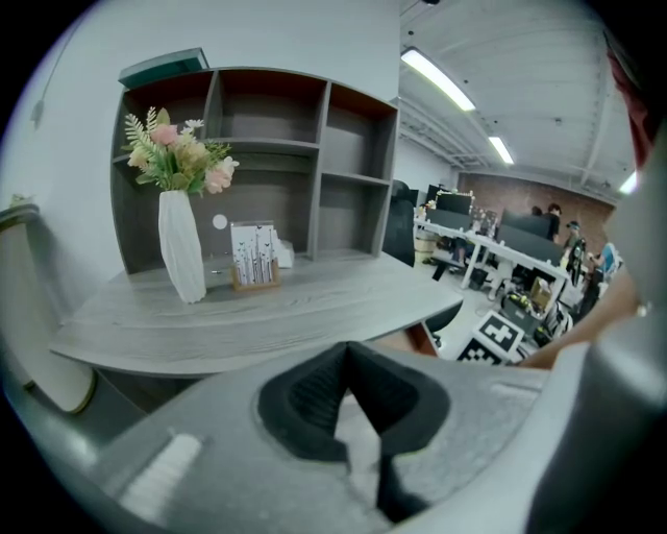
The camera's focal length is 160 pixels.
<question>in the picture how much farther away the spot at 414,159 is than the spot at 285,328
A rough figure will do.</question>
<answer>2.8m.</answer>
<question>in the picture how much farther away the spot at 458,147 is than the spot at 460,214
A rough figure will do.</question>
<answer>0.7m.</answer>
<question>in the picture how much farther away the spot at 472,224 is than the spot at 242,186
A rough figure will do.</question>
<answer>1.3m.</answer>
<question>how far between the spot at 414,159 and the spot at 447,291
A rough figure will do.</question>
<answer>4.0m.</answer>
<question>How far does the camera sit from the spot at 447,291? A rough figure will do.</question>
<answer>0.4m.</answer>
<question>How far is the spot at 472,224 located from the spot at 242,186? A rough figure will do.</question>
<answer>2.5m.</answer>
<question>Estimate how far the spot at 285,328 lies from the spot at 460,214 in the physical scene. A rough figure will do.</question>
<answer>2.5m.</answer>
